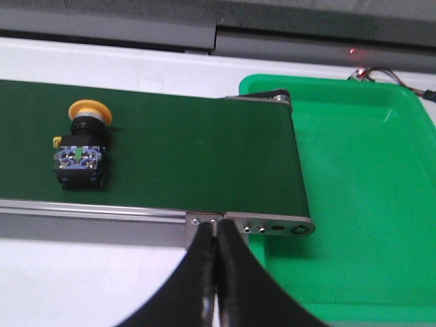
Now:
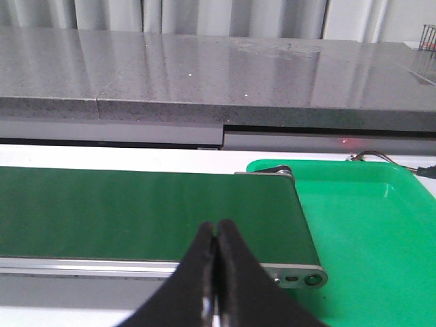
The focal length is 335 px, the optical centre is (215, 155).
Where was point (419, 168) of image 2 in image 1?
[427, 91]
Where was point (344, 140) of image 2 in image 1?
[352, 50]
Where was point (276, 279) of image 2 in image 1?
[261, 229]
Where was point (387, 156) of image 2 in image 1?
[396, 74]
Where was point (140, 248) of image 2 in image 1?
[116, 191]
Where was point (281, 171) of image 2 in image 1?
[278, 97]
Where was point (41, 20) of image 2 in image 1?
out of view
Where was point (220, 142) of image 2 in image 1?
[211, 45]
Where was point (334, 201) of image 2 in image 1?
[331, 127]
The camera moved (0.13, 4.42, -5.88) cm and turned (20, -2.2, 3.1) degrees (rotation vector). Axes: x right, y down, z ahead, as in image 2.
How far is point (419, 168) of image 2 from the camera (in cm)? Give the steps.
Match in image 1: (427, 91)
Lens distortion: small
Without the rotation = (427, 91) rotated by (-20, 2.2, -3.1) degrees = (442, 197)
Disparity in y = 197 - 168 = 29 px
Pixels from centre = 197 - 155 = 42 px
Depth = (focal length * move down - pixels from centre * move ahead) / disparity = (335 * 4.42 - 42 * (-5.88)) / 29 = (1480.7 - (-246.96)) / 29 = 1727.66 / 29 = 59.6 cm
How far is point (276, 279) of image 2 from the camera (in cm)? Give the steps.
Match in image 1: (261, 229)
Lens distortion: small
Without the rotation = (261, 229) rotated by (-20, 2.2, -3.1) degrees = (291, 365)
Disparity in y = 365 - 279 = 86 px
Pixels from centre = 365 - 155 = 210 px
Depth = (focal length * move down - pixels from centre * move ahead) / disparity = (335 * 4.42 - 210 * (-5.88)) / 86 = (1480.7 - (-1234.8)) / 86 = 2715.5 / 86 = 31.6 cm
